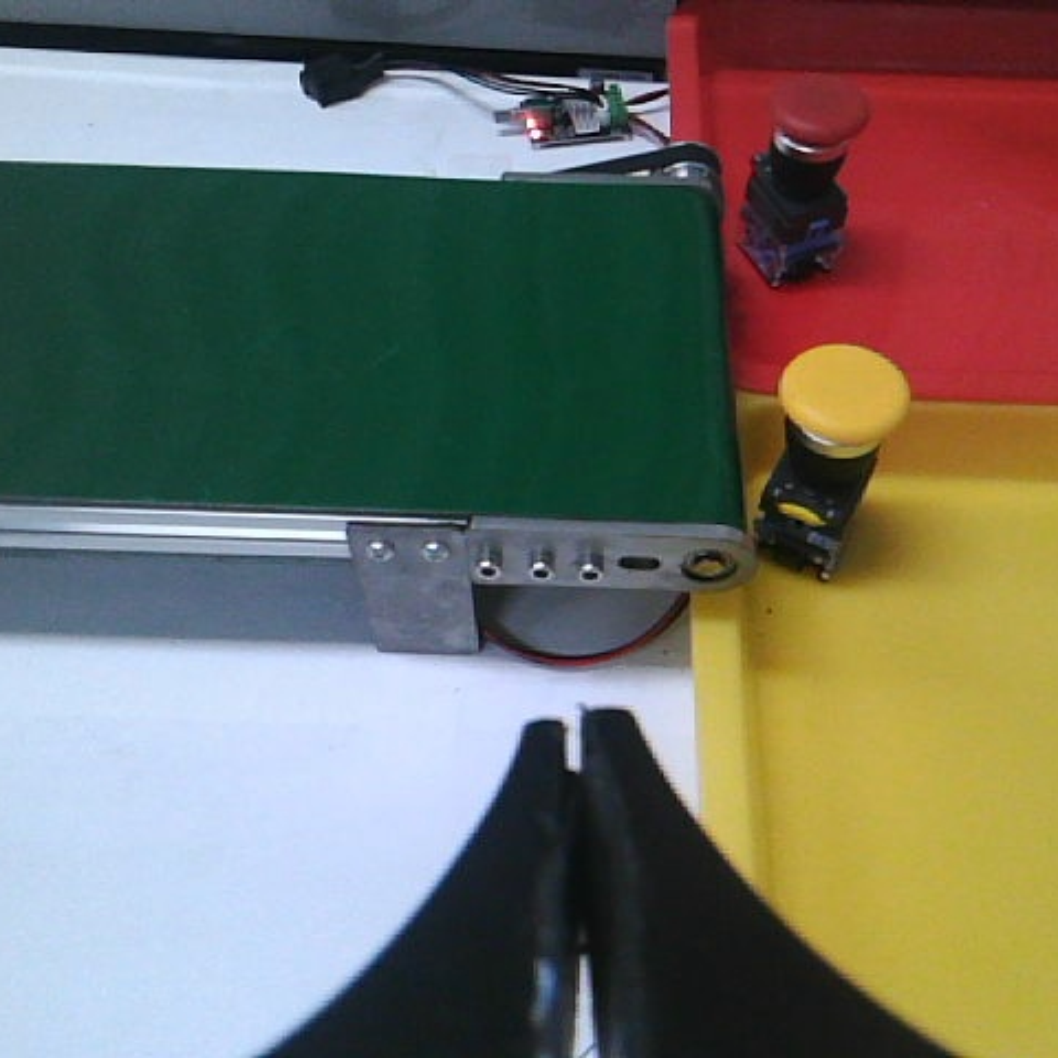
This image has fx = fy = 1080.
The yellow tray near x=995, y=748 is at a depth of 0.334 m.
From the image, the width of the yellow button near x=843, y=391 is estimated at 0.036 m.
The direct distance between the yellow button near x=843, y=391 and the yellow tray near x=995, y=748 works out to 0.120 m.
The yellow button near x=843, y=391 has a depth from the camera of 0.318 m.
